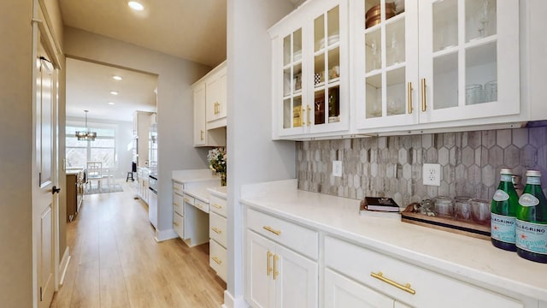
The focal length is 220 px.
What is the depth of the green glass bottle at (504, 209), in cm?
83.3
